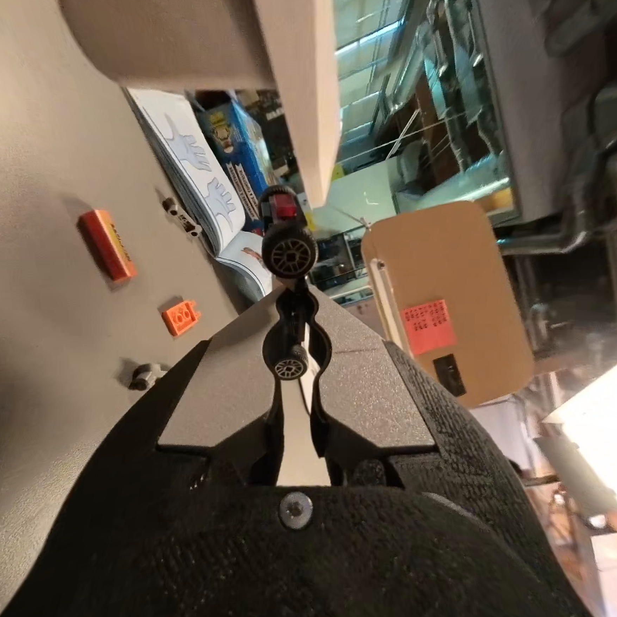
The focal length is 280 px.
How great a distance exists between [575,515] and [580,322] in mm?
2591

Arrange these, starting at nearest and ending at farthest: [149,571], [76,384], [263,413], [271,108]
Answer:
[149,571]
[263,413]
[76,384]
[271,108]

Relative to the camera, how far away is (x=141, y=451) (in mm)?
62

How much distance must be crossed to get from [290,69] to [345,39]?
6062 mm

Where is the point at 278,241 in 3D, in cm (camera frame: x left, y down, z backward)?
(1.1, -2.3, -9.9)

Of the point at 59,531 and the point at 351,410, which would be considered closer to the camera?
the point at 59,531

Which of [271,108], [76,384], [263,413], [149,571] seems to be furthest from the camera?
[271,108]

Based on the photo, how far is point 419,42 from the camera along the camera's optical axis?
155.54 inches

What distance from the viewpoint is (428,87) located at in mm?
4454

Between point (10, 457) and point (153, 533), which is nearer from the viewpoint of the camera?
point (153, 533)

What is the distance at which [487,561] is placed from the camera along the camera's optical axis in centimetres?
4.5

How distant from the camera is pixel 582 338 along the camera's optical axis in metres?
2.813

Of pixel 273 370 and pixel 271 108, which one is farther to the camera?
pixel 271 108

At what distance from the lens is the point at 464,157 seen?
402.9 cm

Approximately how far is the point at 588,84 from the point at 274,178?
3320 millimetres

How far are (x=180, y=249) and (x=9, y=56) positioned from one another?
11.2cm

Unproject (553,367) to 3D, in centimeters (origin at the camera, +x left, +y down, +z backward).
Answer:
(-227.0, 54.8, -273.2)

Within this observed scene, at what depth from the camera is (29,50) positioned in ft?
0.414

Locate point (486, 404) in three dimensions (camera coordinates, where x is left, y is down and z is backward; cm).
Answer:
(-293.6, 159.8, -481.5)

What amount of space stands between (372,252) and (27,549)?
18.43 inches

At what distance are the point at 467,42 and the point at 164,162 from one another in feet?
13.841

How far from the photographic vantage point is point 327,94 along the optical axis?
0.247 feet

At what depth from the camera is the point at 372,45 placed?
4783mm
